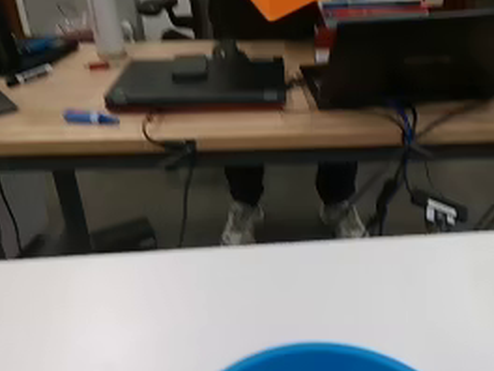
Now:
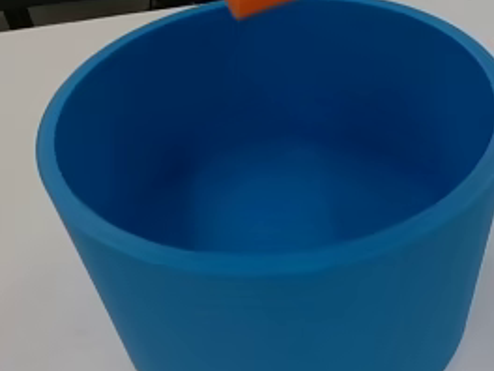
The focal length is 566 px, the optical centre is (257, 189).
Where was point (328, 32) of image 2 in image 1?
out of view
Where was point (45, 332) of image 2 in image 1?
out of view
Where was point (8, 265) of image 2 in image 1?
out of view
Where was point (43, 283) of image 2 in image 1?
out of view
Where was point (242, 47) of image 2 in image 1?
out of view
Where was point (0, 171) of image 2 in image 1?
out of view
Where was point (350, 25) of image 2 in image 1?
out of view
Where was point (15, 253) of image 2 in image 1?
out of view
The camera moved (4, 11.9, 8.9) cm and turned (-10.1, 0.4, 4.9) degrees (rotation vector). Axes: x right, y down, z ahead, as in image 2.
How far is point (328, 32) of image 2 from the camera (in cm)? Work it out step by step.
Match in image 1: out of view, so can't triangulate
Depth by eye ≈ 26.1 cm
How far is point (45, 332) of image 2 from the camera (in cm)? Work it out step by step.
Match in image 1: out of view, so can't triangulate
Depth by eye ≈ 27.0 cm
